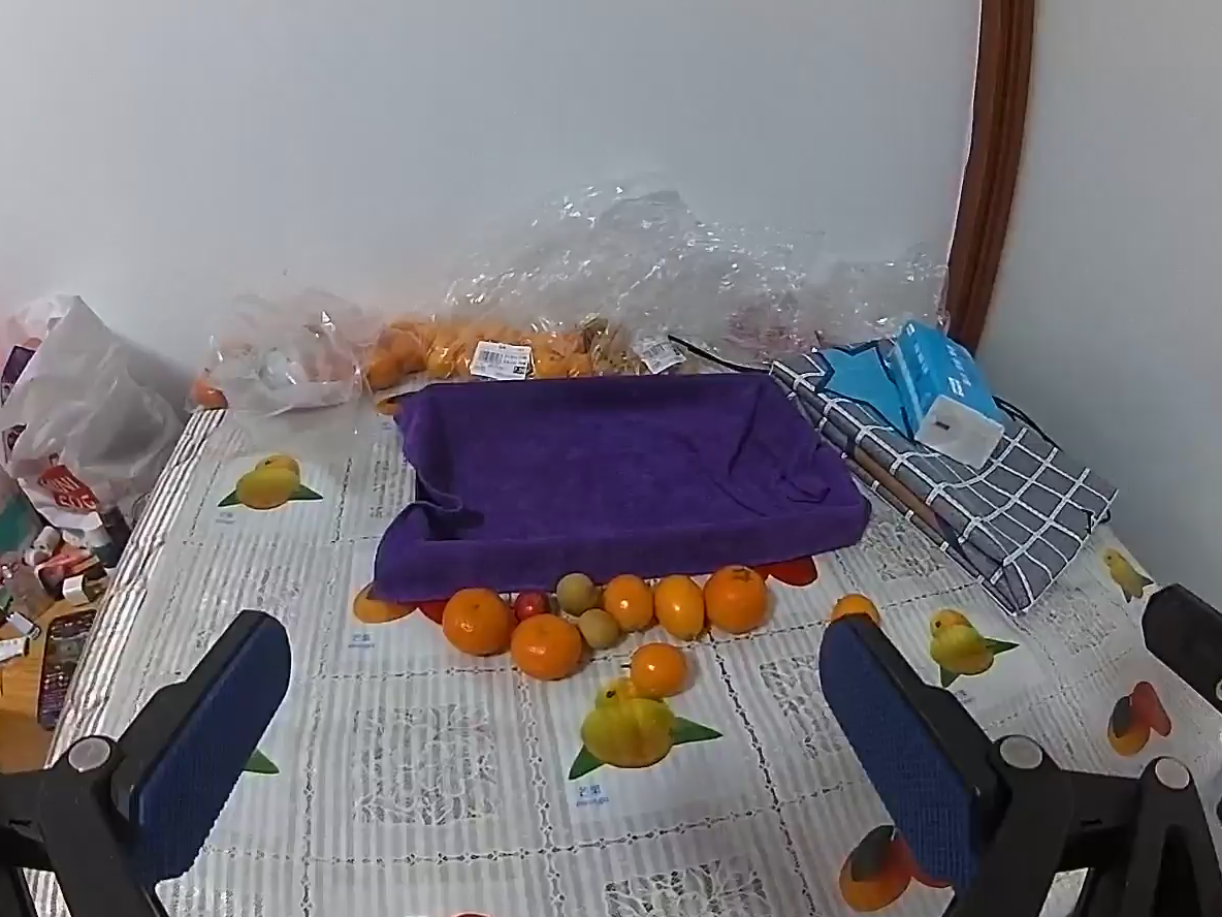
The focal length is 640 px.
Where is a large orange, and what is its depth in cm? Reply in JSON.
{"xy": [546, 644], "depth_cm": 34.8}
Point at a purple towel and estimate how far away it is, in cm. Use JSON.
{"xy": [604, 476], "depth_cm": 51.0}
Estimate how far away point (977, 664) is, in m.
0.346
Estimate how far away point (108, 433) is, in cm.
55.4
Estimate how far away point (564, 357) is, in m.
0.625
